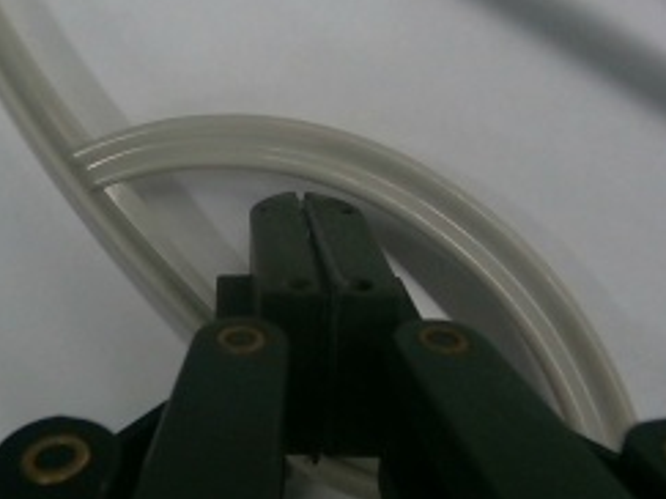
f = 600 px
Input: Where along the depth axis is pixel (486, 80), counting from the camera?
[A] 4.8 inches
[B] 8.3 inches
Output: [A]
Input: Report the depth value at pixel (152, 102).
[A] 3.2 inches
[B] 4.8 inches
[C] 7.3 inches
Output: [B]
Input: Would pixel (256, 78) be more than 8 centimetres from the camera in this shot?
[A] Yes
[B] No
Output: [A]
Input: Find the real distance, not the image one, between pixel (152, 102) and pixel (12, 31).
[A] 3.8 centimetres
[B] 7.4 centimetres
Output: [A]
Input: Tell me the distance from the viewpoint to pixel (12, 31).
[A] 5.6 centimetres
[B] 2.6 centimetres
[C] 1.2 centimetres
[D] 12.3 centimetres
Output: [D]
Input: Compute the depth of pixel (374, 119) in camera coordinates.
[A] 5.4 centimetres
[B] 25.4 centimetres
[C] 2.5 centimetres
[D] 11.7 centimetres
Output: [D]
